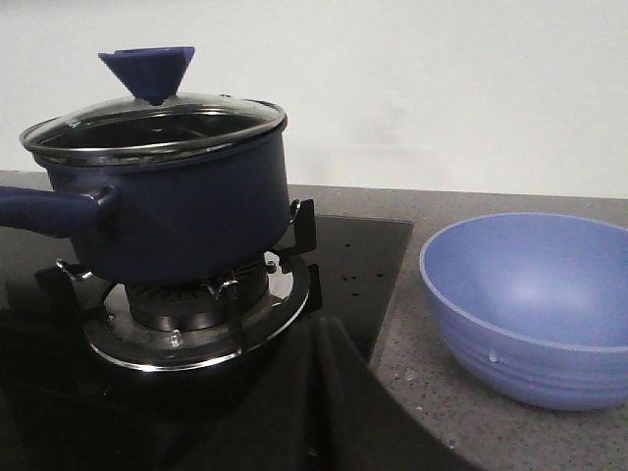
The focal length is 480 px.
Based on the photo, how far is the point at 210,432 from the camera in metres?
0.276

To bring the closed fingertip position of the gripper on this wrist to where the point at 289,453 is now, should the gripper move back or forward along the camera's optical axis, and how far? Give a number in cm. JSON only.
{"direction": "back", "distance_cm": 5.3}

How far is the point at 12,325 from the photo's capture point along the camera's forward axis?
390 mm

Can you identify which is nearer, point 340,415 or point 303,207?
point 340,415

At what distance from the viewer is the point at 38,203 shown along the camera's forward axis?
0.233 meters

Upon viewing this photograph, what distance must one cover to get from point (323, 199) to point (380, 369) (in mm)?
298

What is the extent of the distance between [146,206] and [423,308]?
218 mm

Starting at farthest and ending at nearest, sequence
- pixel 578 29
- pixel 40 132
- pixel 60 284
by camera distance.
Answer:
pixel 578 29 > pixel 60 284 > pixel 40 132

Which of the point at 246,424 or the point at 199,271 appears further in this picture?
the point at 199,271

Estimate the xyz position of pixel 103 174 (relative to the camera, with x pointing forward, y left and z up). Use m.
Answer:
(0.271, 0.120, 0.029)

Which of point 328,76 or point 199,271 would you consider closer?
point 199,271

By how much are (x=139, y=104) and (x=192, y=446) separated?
0.718 feet

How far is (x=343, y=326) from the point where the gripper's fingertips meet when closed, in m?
0.241

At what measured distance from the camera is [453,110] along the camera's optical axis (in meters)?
0.549

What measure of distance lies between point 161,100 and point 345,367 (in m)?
0.285

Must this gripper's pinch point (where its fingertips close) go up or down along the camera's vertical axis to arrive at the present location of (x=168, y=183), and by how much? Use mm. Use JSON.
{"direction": "up", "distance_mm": 56}

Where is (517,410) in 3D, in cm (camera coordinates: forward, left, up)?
(27.9, -11.5, -10.7)

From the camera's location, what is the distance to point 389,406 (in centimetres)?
7.7

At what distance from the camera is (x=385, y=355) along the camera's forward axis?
330mm

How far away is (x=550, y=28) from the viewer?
1.610 feet

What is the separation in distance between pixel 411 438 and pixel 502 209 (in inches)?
19.49

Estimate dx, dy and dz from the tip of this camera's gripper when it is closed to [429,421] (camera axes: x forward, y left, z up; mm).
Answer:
(160, -63, -81)

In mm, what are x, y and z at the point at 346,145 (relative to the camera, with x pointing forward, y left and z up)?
(601, -36, 100)

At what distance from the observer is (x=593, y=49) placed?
19.24 inches

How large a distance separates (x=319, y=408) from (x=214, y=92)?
1.891ft

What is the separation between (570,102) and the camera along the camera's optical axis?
0.515 metres

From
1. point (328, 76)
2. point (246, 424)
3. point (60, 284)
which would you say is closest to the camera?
point (246, 424)
